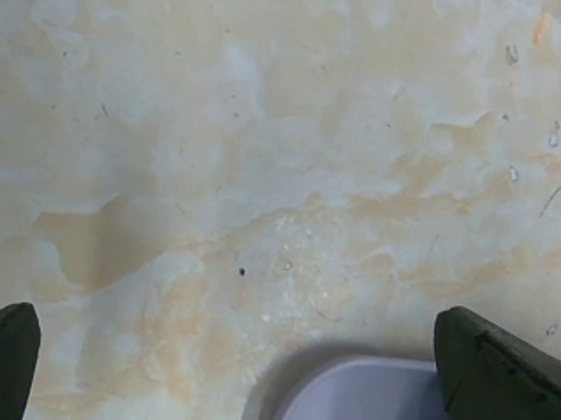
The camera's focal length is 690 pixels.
For this image, determine the depth of the point at (233, 0). Answer in cm.
Answer: Measured from the camera, the point at (233, 0) is 23.9cm away.
Please report the distance between the lens and the point at (88, 160). Answer in cm.
Answer: The depth of the point at (88, 160) is 22.3cm.
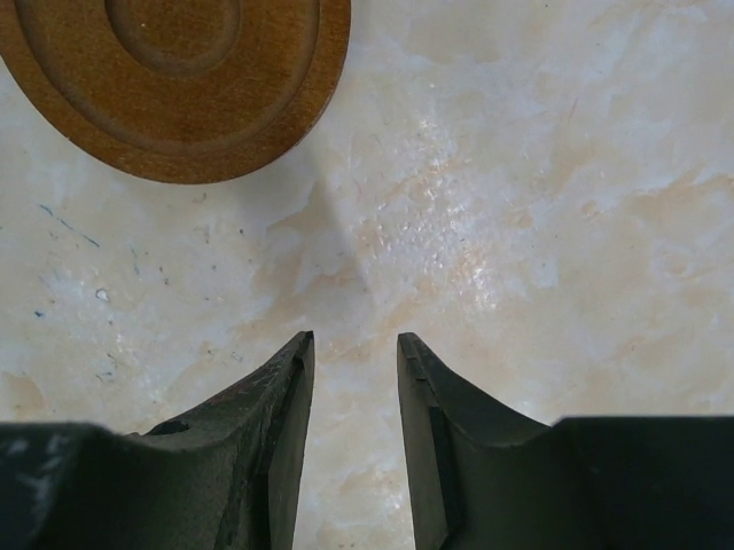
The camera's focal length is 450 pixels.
For this image, determine the depth of the point at (361, 62). Answer in cm.
Answer: Measured from the camera, the point at (361, 62) is 15.6cm away.
Please report the distance between the lens and the point at (461, 175). Answer in cm.
Answer: The depth of the point at (461, 175) is 17.1cm.
